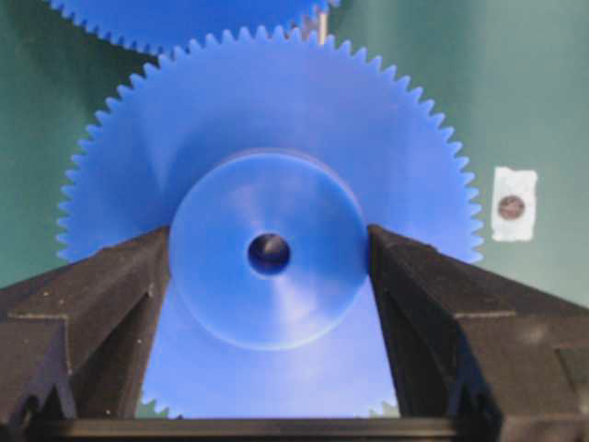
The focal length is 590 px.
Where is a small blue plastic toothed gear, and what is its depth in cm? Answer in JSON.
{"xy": [352, 158], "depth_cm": 16.5}
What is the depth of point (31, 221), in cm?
26.3
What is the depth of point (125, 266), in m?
0.126
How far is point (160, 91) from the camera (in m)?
0.160
